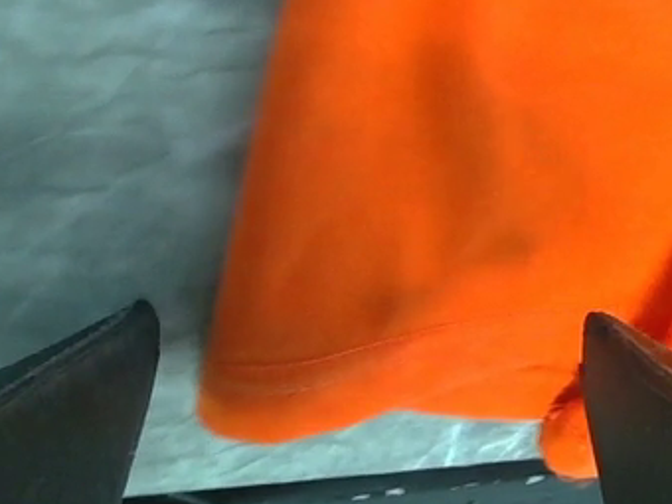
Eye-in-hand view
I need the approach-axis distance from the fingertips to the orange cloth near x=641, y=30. 0.048 meters
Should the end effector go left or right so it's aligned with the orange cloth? right
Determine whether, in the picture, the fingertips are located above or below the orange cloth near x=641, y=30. below
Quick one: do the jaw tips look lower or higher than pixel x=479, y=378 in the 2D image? higher
